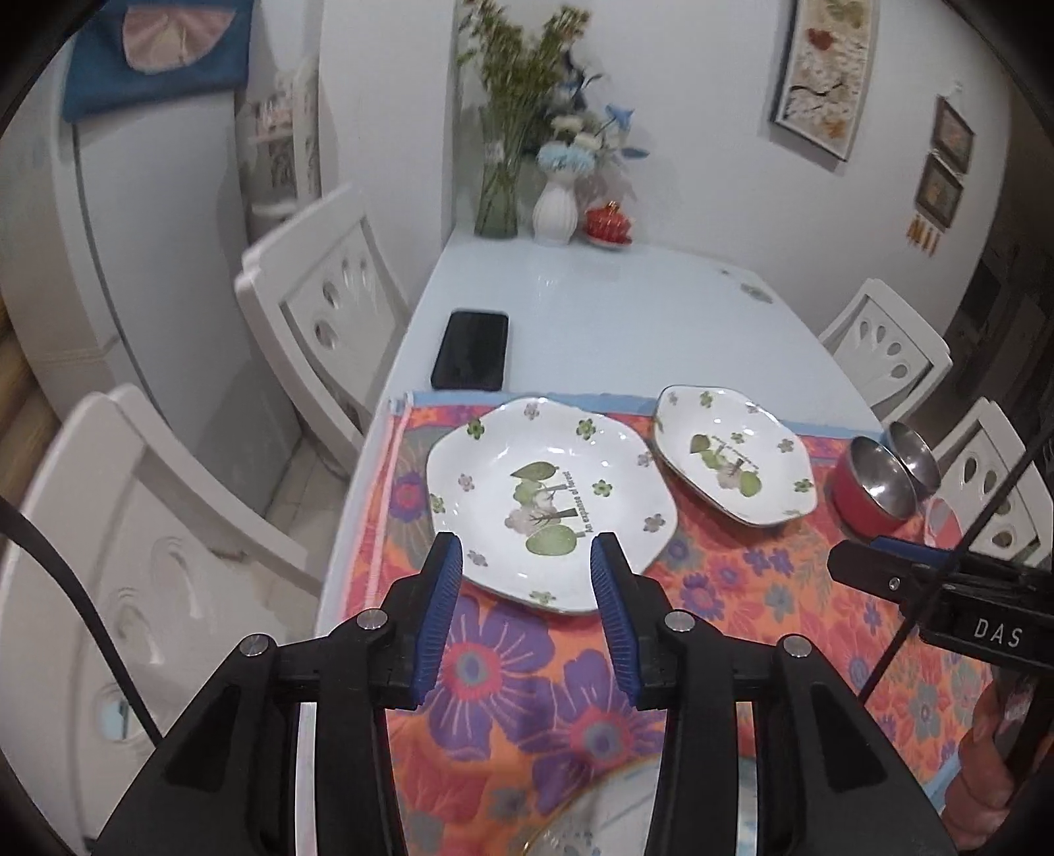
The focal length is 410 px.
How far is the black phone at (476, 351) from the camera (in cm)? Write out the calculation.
Physical size ≈ 7.6 cm
Opposite edges: (440, 348), (504, 354)
Size in pixels = √((504 - 440)² + (354 - 348)²) = 64 px
Depth = focal length × physical size / size in pixels = 410 × 7.6 / 64 = 48.7 cm
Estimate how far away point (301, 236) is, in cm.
36.6
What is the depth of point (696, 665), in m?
0.06
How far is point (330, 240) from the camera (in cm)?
43.6
